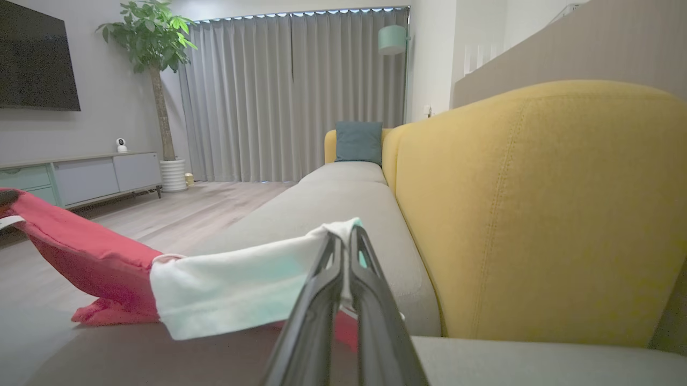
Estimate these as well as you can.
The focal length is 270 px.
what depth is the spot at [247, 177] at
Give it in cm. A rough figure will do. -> 381 centimeters
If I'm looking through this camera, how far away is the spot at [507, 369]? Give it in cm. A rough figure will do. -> 26 centimeters
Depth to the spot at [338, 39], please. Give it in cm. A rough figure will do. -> 326 centimeters
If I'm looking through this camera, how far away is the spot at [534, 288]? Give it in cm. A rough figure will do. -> 36 centimeters
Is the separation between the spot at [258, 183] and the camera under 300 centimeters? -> no
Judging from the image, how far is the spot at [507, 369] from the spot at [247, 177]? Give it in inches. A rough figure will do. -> 155 inches
